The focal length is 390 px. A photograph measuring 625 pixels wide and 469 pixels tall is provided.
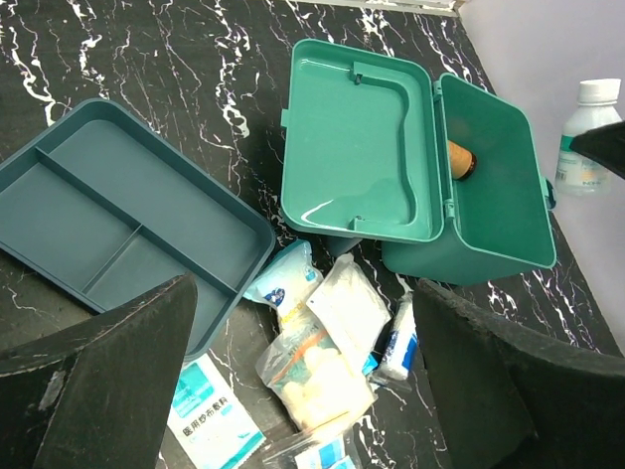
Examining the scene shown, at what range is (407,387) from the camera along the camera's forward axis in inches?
17.23

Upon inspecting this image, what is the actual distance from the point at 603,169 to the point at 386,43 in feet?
1.284

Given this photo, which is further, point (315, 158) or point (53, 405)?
point (315, 158)

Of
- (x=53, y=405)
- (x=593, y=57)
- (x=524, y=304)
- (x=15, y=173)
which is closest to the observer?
(x=53, y=405)

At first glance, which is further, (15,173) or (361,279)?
(361,279)

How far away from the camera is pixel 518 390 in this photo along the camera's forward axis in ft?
0.246

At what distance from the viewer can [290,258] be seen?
38.6 cm

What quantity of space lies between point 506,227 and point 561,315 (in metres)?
0.236

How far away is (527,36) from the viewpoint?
71.5 centimetres

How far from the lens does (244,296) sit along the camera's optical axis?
1.182 ft

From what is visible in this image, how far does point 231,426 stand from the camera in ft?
1.101

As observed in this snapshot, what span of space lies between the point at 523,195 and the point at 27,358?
20.59 inches

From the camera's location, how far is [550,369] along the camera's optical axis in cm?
6.7

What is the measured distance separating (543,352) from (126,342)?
0.093m

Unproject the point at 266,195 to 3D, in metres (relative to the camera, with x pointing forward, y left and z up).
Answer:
(0.430, 0.050, 0.043)

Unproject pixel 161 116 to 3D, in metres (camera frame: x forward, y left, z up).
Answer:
(0.399, 0.156, 0.121)

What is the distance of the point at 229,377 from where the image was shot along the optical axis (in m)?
0.351

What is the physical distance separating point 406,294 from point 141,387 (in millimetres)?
401

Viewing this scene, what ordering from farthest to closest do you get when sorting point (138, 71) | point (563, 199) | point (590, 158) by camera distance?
point (563, 199)
point (138, 71)
point (590, 158)

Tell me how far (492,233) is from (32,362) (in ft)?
1.743

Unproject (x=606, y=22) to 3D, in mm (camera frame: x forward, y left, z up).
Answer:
(620, -464, 335)

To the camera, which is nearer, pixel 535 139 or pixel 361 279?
pixel 361 279

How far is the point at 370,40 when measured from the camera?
60.3 centimetres
